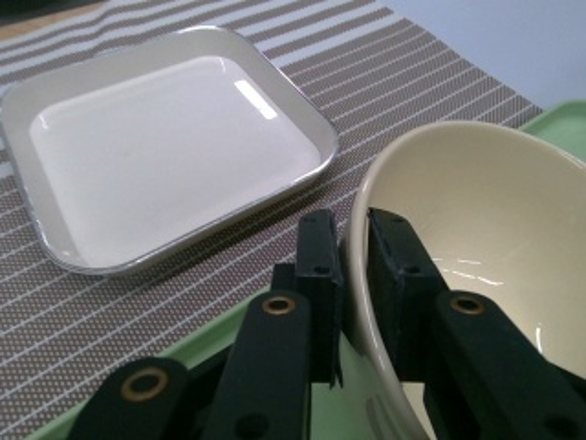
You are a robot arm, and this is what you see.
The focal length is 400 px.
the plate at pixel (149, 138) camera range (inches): 9
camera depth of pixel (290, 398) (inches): 2
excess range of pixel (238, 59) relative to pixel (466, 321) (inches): 8
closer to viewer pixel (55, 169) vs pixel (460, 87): pixel (55, 169)
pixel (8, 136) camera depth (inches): 9
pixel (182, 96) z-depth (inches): 10
